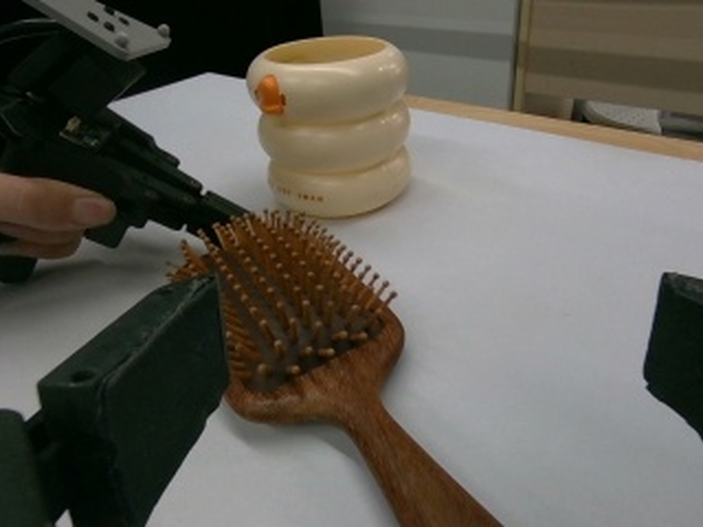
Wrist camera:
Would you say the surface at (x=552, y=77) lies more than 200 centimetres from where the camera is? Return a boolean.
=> False
